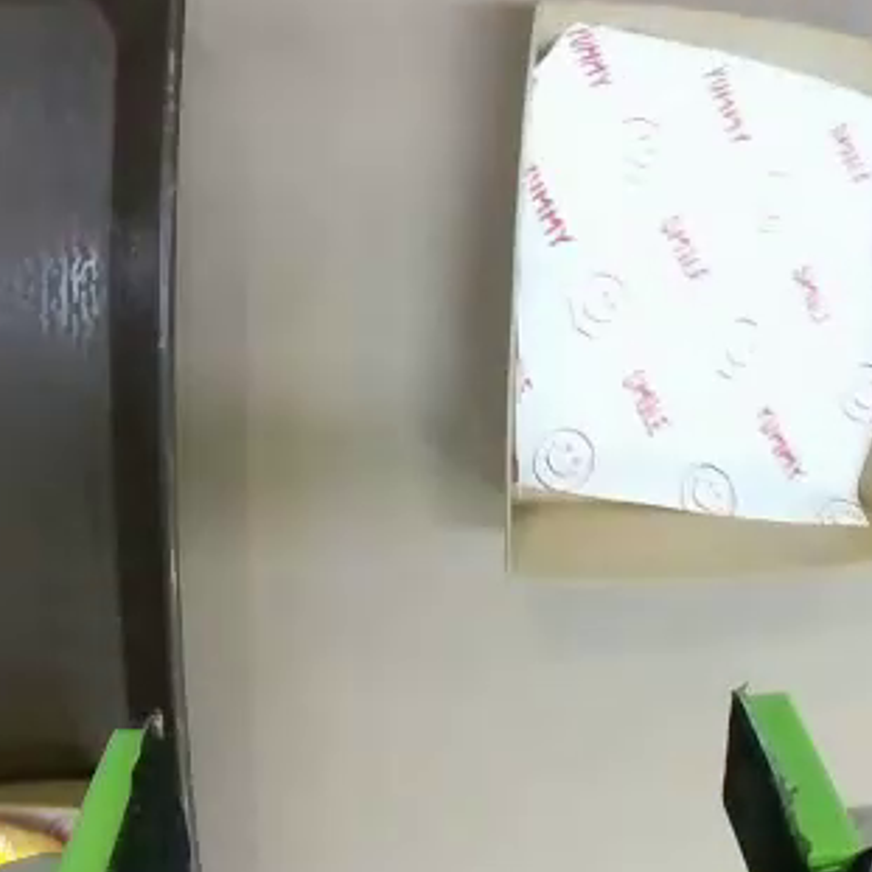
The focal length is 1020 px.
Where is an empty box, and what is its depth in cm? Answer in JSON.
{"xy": [730, 323], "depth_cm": 28.3}
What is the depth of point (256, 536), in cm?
26.9
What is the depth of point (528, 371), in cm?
27.1
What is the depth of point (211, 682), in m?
0.274
